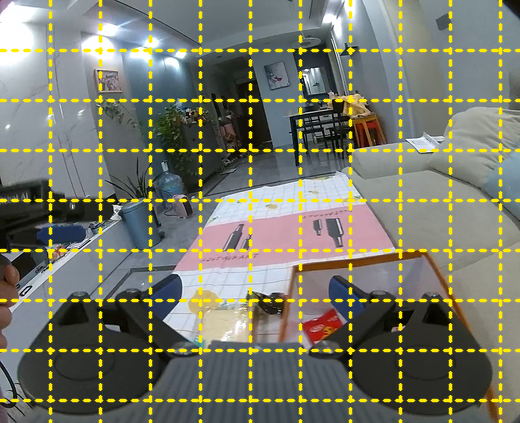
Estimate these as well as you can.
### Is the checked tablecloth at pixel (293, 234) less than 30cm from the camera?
no

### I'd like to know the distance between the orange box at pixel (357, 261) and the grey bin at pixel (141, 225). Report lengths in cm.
That's roughly 186cm.

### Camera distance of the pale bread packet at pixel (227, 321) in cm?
Estimated at 40cm.

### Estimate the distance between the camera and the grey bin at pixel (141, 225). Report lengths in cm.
Roughly 184cm.

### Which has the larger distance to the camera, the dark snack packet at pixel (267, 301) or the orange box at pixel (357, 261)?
The dark snack packet sits farther back.

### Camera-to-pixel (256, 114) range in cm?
It's roughly 538cm from the lens.

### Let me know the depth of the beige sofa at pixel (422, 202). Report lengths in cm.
Somewhere near 66cm.

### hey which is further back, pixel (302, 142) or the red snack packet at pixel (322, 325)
Looks like pixel (302, 142).

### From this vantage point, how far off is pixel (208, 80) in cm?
The camera is 485cm from pixel (208, 80).

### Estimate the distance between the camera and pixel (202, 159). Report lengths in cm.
Somewhere near 352cm.

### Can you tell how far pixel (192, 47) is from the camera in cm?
357cm or so.

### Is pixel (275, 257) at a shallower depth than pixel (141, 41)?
yes

